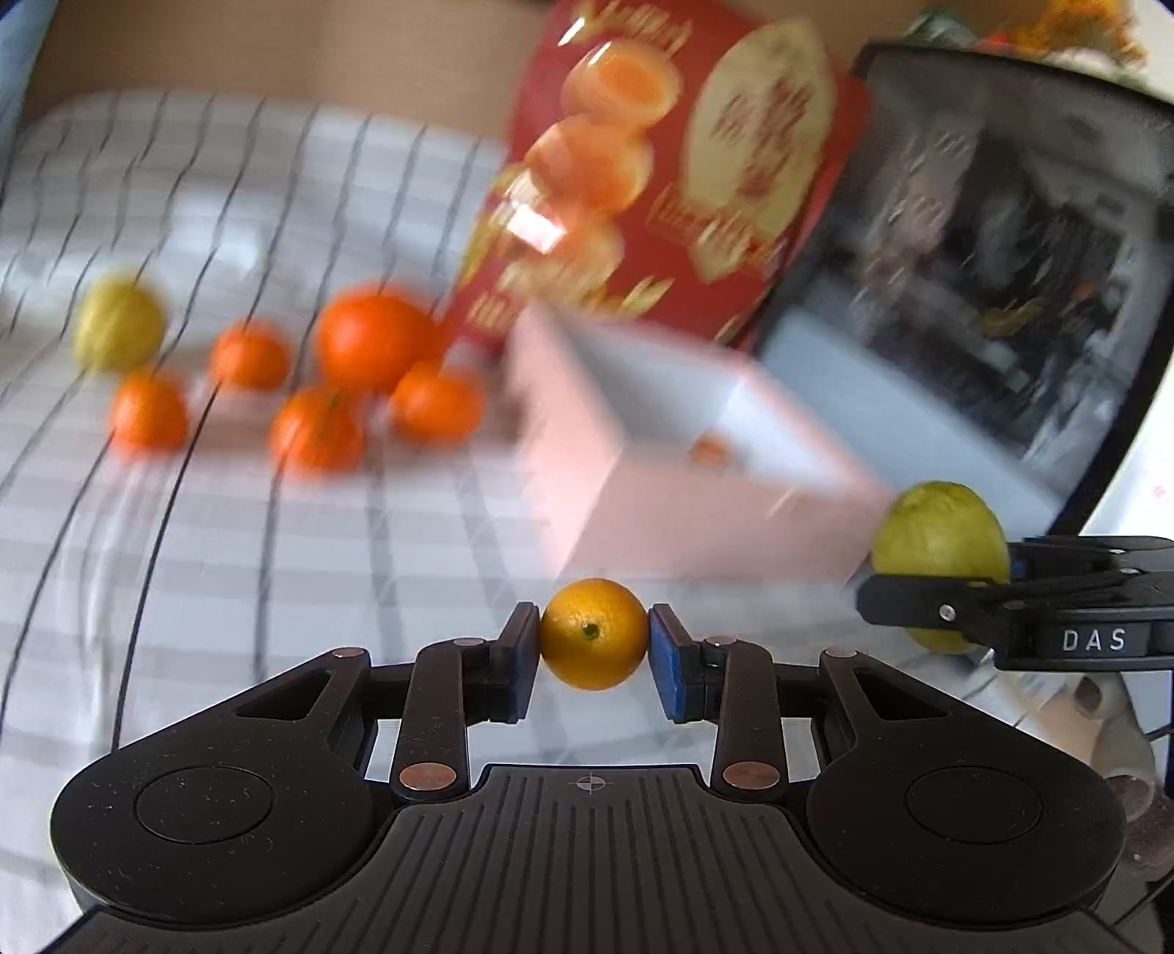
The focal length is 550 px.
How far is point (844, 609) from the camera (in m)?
0.308
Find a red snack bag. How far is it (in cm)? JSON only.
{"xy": [674, 133], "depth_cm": 33.7}
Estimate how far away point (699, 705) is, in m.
0.099
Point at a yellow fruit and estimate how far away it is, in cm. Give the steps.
Position in the image: (593, 634)
Endpoints: (593, 579), (593, 689)
Span in the image = 689 - 579 = 110 px
True span: about 2.8 cm
Depth = focal length * true span / span in the image = 550 * 2.8 / 110 = 14.0 cm
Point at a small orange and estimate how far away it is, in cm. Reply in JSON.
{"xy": [315, 432], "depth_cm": 21.6}
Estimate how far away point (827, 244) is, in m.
0.475
